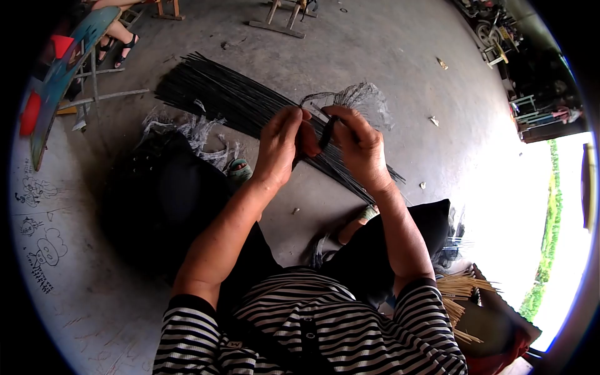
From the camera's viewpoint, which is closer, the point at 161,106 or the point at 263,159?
the point at 263,159

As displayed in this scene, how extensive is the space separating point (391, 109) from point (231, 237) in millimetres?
907

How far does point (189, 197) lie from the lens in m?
0.256

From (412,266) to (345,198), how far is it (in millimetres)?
515

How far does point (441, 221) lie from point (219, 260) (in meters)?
0.446

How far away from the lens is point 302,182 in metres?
0.730

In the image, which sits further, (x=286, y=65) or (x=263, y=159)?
(x=286, y=65)

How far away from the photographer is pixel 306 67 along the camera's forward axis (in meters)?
0.758

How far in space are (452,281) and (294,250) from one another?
0.703 metres

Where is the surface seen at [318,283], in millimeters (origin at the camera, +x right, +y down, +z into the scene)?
(34, 191, 346)

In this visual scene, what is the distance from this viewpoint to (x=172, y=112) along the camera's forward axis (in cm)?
62.7

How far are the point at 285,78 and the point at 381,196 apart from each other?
692mm

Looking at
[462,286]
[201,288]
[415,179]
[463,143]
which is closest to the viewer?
[201,288]

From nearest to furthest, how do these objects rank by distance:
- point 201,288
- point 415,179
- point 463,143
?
point 201,288 < point 415,179 < point 463,143

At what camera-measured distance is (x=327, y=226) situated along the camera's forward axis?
2.440 feet

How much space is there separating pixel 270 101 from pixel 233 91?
0.164 m

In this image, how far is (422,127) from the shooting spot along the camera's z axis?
86.8 centimetres

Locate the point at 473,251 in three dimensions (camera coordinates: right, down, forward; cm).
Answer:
(133.6, 50.2, 98.3)

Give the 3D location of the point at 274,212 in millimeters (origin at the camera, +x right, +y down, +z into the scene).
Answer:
(-102, 95, 706)

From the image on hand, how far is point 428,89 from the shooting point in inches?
36.14

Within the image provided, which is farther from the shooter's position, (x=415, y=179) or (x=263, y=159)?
(x=415, y=179)

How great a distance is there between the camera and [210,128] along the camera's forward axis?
0.656 meters

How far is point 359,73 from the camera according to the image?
2.659 ft
